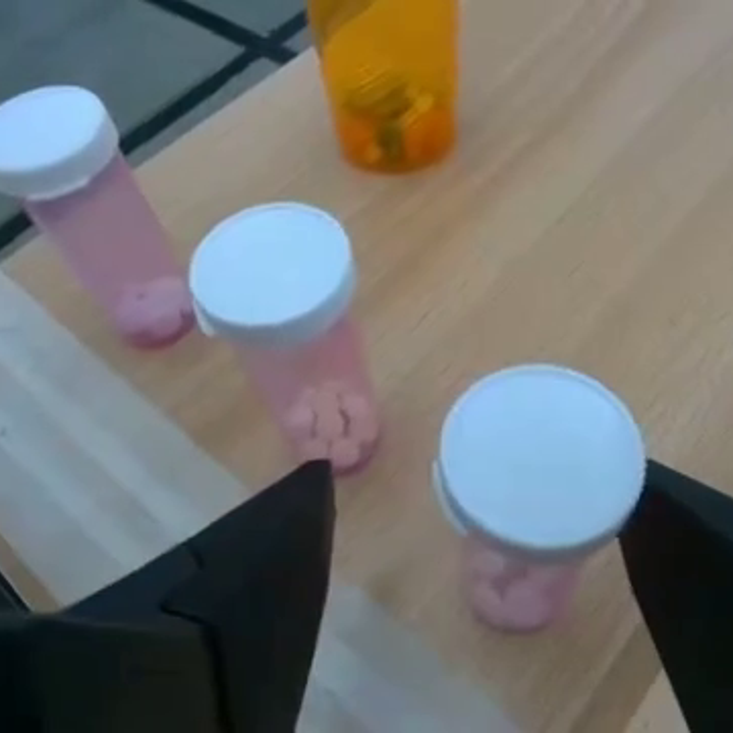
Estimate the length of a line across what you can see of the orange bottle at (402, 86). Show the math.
Actual span ≈ 3.7 cm
Opposite edges: (326, 86), (457, 86)
Span in the image = 457 - 326 = 131 px
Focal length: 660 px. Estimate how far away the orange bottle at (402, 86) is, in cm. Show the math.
Distance = focal length × actual span / span in the image = 660 × 3.7 / 131 = 18.6 cm
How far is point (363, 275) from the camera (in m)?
0.184
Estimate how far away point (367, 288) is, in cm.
18.2
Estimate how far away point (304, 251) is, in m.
0.107
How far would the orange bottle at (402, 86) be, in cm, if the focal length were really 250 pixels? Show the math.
Distance = focal length × actual span / span in the image = 250 × 3.7 / 131 = 7.1 cm
